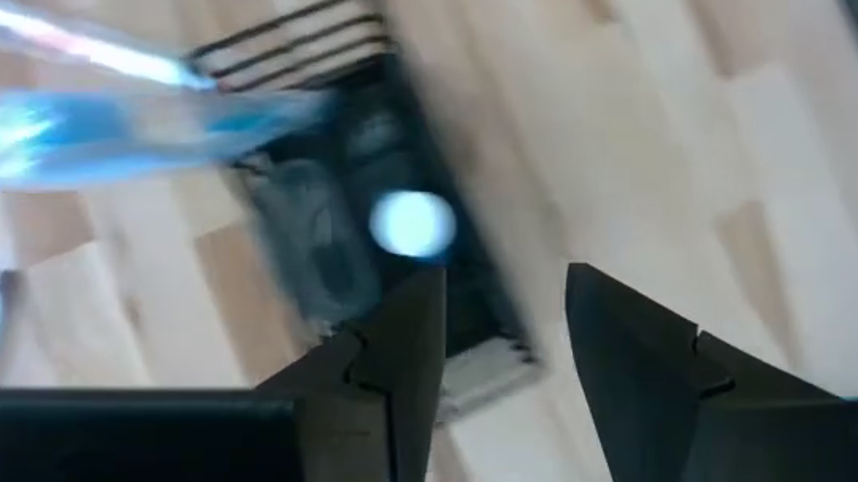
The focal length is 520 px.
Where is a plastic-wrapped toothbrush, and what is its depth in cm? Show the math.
Position in the image: (5, 24)
Endpoints: (76, 60), (86, 24)
Span in pixels = sqrt((86 - 76)^2 + (60 - 24)^2) = 37 px
Physical span ≈ 2.0 cm
Depth = focal length * physical span / span in pixels = 520 * 2.0 / 37 = 28.1 cm
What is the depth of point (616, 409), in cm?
8.1
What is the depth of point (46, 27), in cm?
26.9
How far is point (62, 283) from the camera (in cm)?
26.3
